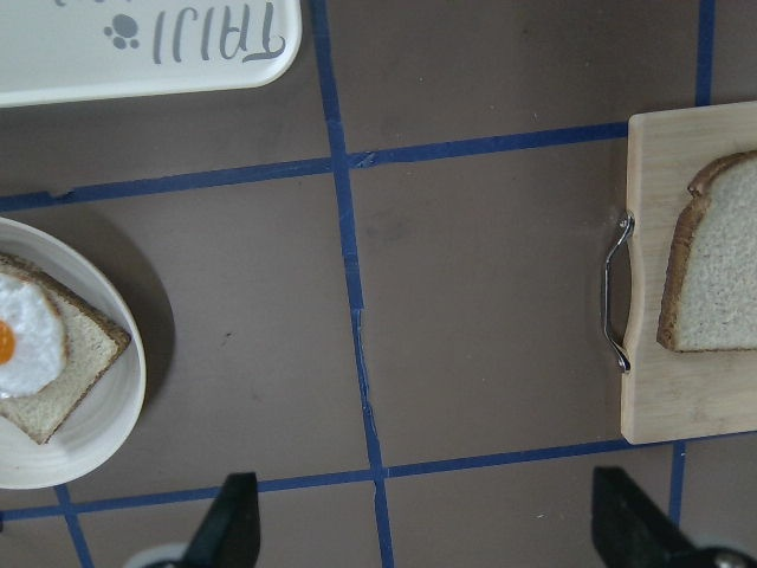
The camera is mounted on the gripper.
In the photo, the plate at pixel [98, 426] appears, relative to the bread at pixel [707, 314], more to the left.
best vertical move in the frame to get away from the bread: down
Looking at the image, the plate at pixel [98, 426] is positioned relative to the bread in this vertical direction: down.
